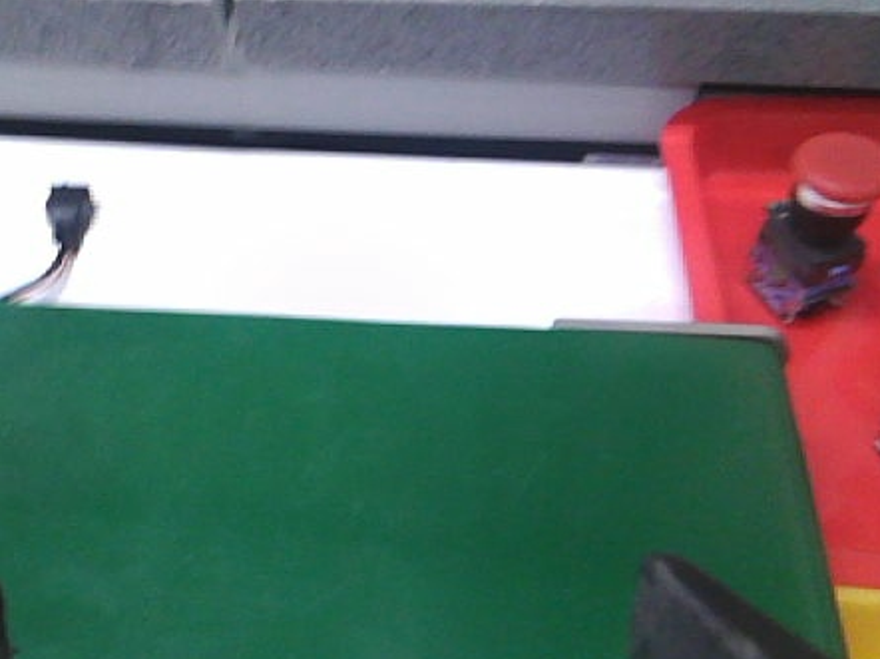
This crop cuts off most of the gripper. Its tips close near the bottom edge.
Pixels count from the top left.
the red tray at (859, 353) approach depth from the fingertips: 29.3 cm.
pre-approach TCP alignment for the red cap at (849, 168): Right 19.8 cm; up 1.3 cm.
range to the green conveyor belt at (377, 528) from gripper tips: 18.5 cm.
end effector lateral offset to the red tray at (859, 353): Right 22.3 cm.
the red cap at (849, 168) depth value: 37.3 cm.
